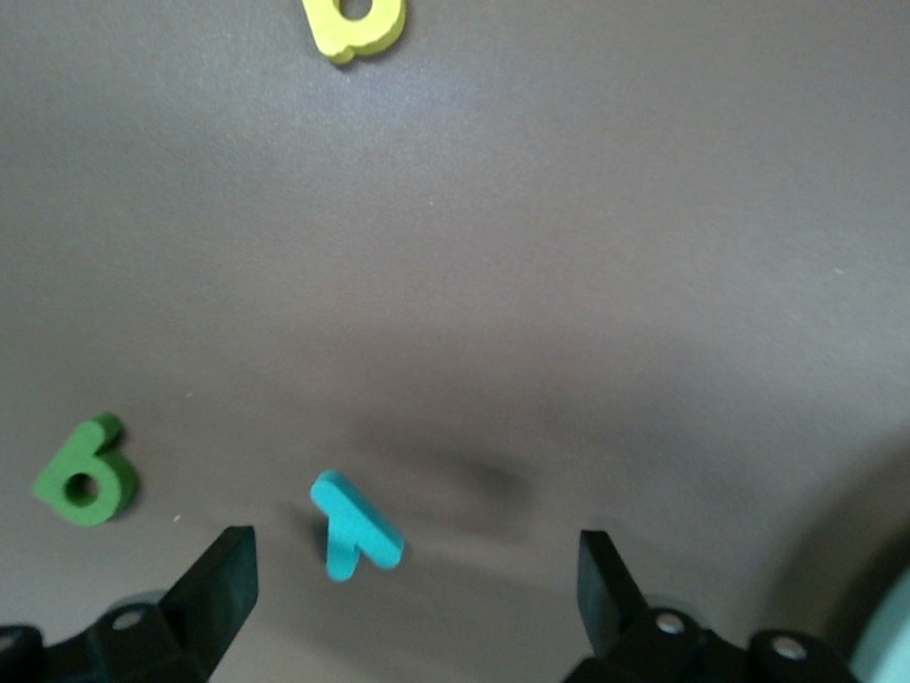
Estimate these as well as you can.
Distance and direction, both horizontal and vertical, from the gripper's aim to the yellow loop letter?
left 19 mm, then up 141 mm
